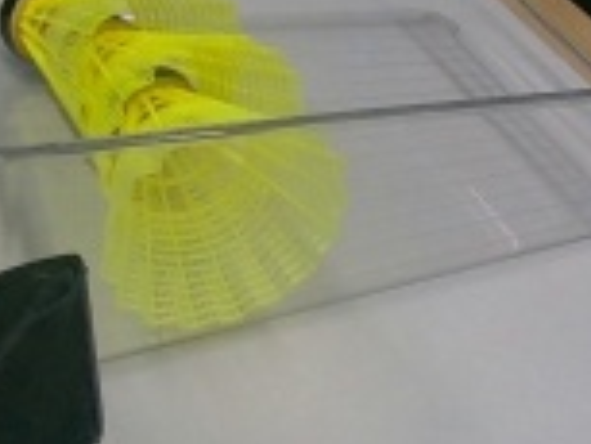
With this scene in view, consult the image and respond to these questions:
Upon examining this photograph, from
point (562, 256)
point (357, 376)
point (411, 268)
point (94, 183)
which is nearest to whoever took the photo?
point (94, 183)

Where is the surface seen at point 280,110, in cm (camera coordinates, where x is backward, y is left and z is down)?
(-23.9, 0.4, -3.1)

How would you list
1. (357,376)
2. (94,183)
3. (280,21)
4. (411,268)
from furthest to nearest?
(280,21), (411,268), (357,376), (94,183)

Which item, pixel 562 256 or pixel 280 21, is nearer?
pixel 562 256

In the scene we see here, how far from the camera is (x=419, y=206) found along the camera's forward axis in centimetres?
23.6

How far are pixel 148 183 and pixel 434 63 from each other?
0.23 metres

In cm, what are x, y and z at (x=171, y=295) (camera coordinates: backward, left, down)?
(-21.4, 3.0, 1.8)

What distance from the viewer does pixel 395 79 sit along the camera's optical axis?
1.179 feet

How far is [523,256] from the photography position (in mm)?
295

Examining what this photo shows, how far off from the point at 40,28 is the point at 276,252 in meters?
0.11

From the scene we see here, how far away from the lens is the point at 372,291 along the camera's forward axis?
0.26 metres

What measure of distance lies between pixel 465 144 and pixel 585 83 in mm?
214

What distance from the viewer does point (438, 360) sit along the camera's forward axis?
25.0 centimetres

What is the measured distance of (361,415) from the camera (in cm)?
22.9

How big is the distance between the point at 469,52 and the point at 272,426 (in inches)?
9.38

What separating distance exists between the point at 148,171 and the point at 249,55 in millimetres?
68

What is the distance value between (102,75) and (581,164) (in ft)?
0.48

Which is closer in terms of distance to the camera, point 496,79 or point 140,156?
point 140,156

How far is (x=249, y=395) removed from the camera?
22.5 cm

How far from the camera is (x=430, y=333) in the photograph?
0.842 ft

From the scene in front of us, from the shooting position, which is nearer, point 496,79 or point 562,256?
point 562,256

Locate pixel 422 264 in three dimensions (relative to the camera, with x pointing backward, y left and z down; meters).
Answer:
(-0.264, -0.041, 0.014)

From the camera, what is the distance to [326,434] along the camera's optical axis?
0.728 ft
